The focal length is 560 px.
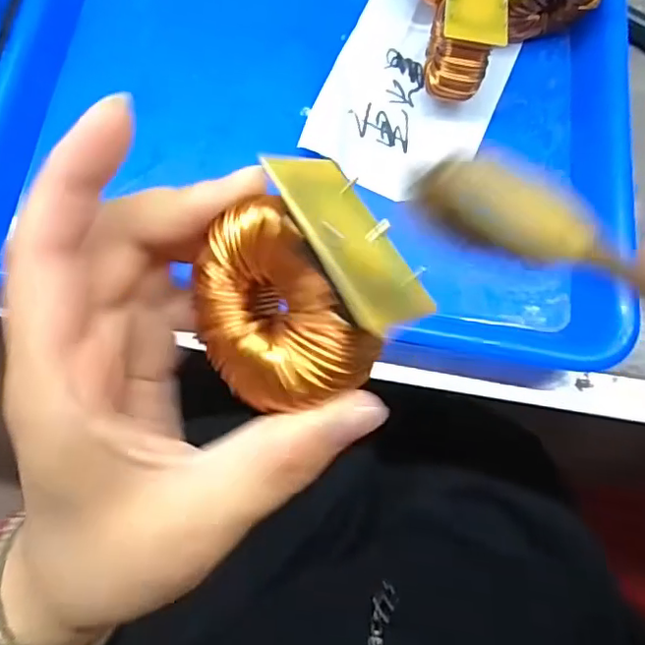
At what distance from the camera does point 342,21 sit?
1.038ft

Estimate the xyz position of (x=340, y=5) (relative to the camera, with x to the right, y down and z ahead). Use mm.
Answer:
(11, -196, 319)

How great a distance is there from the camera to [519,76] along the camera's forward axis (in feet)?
1.03

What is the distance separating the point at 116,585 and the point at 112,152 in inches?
4.21

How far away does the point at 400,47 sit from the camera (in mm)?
313

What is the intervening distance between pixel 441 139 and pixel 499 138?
32mm

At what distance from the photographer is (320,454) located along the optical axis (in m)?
0.14

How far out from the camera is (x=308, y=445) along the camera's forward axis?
0.468 ft

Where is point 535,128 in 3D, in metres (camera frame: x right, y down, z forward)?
(0.119, -0.110, 0.306)

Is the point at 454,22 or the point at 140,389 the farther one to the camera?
the point at 454,22

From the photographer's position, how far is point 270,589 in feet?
1.18

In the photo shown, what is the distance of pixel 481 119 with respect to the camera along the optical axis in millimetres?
308

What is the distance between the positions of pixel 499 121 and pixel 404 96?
55 mm

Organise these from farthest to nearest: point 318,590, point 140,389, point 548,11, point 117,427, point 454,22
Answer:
point 318,590 > point 548,11 > point 454,22 > point 140,389 > point 117,427

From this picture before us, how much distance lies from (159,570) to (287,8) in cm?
30.8

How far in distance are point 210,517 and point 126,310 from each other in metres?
0.06

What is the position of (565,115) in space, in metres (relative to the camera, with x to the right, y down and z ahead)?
(0.136, -0.118, 0.307)

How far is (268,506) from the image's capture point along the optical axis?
0.15m

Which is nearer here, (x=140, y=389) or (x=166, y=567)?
(x=166, y=567)

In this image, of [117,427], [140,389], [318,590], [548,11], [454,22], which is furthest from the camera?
[318,590]

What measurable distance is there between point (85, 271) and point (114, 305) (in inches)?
0.74

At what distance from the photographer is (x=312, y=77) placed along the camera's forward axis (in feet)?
1.01

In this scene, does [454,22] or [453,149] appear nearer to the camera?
[454,22]
